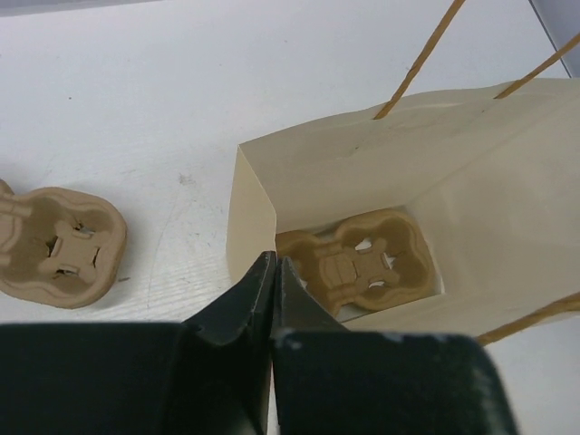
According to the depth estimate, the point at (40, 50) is 0.43 m from the camera.
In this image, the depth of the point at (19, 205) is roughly 0.32 m.
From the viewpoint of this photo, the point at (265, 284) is 0.11 m away.
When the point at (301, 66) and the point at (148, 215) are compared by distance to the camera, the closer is the point at (148, 215).
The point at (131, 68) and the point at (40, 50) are 0.11 m apart.
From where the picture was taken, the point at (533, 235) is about 0.25 m away.
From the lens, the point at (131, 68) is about 0.44 m away.
